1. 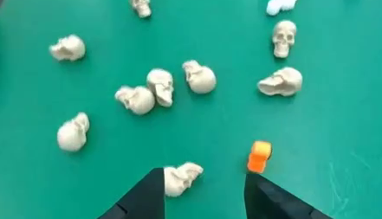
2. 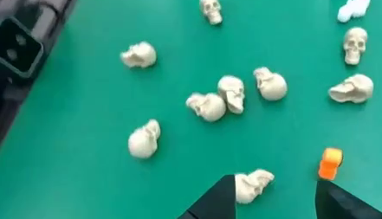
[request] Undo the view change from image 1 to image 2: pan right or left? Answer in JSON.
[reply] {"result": "right"}
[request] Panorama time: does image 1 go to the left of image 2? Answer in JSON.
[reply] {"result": "no"}
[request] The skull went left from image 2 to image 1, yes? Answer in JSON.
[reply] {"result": "yes"}
